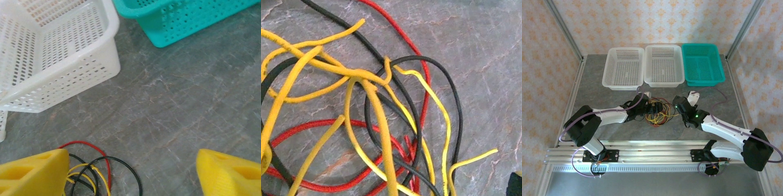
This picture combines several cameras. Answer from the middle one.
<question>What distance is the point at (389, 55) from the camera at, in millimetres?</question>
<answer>174</answer>
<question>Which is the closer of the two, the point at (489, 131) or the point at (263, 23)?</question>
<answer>point at (263, 23)</answer>
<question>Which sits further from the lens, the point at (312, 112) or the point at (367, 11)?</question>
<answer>point at (367, 11)</answer>
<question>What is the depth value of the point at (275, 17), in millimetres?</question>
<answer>127</answer>
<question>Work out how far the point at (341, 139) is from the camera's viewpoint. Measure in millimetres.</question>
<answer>146</answer>
